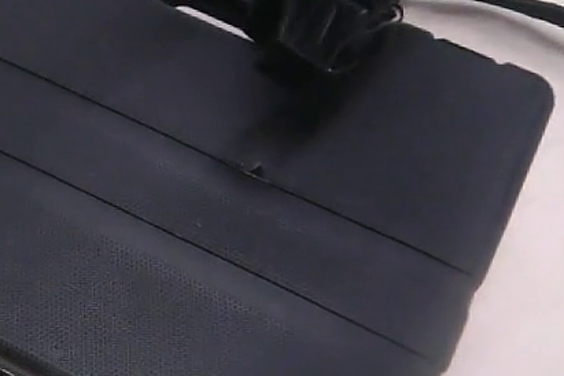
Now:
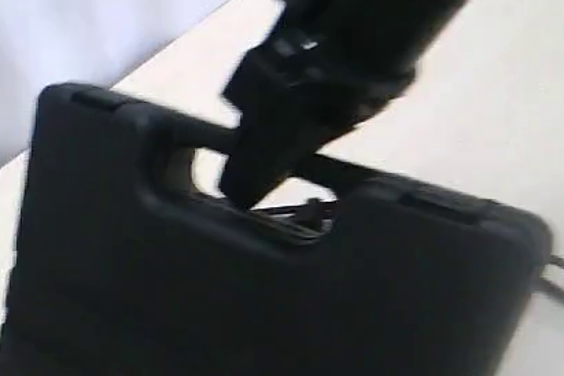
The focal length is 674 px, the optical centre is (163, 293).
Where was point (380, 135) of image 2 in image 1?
out of view
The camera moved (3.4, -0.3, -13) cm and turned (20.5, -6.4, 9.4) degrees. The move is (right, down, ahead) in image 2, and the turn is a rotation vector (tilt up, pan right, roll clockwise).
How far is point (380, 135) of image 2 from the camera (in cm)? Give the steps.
Same point in image 1: out of view, so can't triangulate
Depth by eye ≈ 57.1 cm
